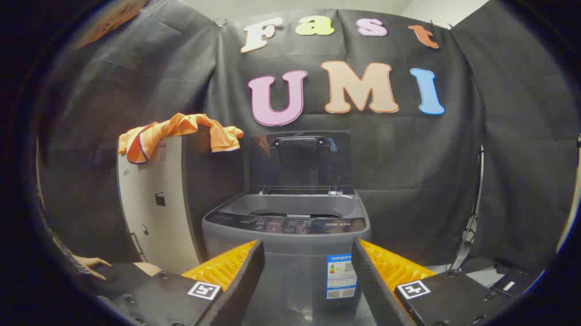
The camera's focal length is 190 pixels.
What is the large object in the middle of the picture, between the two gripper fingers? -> It is a grey top-loading washing machine with its lid open.
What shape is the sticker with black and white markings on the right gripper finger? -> It is square.
Say the depth of the point at (156, 206). -> 39.0 centimeters
what is distance between pixel (294, 266) and pixel (458, 165) -> 87.6 centimeters
What's the distance to pixel (398, 212) from the camera position? -> 71.3 centimeters
I need the actual distance from pixel (428, 139) to the point at (156, 206), not the on-screen one. -> 103.3 centimeters
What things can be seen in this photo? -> Washing machine, orange cloth, colourful letters, black backdrop, gripper fingers, part of a hand
